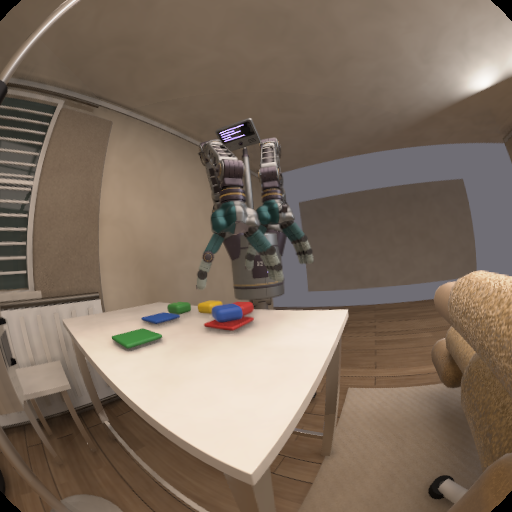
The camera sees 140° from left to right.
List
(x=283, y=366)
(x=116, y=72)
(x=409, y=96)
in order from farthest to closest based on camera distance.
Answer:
(x=409, y=96)
(x=116, y=72)
(x=283, y=366)

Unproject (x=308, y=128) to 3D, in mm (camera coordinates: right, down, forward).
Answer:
(694, -1685, 2356)

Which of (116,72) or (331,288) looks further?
(331,288)

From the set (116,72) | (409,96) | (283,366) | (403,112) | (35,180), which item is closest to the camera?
(283,366)

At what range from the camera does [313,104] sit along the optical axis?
1858 mm

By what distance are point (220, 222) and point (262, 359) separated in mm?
383

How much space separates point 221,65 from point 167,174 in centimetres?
124.7

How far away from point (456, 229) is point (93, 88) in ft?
24.394

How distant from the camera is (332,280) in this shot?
18.690 ft

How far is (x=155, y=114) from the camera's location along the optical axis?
172.6 cm

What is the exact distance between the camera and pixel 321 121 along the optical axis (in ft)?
7.172

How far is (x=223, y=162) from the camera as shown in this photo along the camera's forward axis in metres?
0.611

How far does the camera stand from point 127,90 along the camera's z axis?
49.23 inches

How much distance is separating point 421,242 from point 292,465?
228.22 inches

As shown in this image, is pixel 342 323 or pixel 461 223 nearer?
pixel 342 323

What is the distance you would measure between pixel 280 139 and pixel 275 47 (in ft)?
5.113

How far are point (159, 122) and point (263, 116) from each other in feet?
3.972

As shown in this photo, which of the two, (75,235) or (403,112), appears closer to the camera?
(75,235)

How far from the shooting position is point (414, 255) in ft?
14.680

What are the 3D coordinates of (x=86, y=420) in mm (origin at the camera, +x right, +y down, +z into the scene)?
(-1194, 1158, 789)

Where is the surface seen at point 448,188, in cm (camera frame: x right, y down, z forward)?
(528.4, -185.3, 380.4)

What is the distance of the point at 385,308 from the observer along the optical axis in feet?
10.020

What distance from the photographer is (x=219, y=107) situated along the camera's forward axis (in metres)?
1.838
